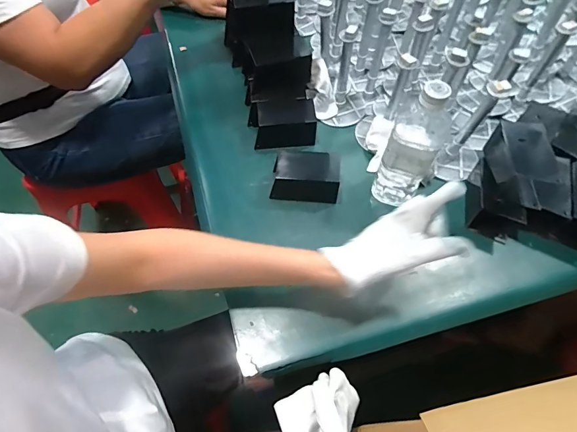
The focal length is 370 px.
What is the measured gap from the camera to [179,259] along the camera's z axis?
0.399m

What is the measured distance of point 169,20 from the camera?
0.864 metres

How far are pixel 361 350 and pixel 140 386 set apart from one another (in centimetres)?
29.5

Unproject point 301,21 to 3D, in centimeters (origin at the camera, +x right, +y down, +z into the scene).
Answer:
(2.7, -43.1, 81.4)

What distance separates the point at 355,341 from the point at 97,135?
665 millimetres

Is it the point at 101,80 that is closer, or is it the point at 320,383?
the point at 320,383

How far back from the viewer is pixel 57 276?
0.290m

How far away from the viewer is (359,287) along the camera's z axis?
1.339 feet

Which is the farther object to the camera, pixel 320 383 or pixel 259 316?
pixel 259 316

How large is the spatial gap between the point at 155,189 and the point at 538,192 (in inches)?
34.91

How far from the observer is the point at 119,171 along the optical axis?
32.92 inches

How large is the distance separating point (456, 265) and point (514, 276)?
7.4 cm

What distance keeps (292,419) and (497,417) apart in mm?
365

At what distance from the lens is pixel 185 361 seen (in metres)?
0.551

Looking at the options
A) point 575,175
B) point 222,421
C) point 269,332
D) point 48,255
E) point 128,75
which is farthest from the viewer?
point 128,75

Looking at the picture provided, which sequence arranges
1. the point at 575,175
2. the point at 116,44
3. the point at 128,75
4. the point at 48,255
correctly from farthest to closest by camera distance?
1. the point at 128,75
2. the point at 116,44
3. the point at 575,175
4. the point at 48,255

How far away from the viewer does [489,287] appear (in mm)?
525

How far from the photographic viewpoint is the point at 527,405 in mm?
566

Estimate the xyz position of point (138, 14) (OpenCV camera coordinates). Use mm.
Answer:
(-250, -336, 595)

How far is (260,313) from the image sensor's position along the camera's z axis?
489mm

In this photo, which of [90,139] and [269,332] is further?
[90,139]

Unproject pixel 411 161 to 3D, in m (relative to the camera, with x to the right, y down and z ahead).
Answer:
(0.157, -0.070, 0.480)

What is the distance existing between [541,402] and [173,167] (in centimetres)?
116.1
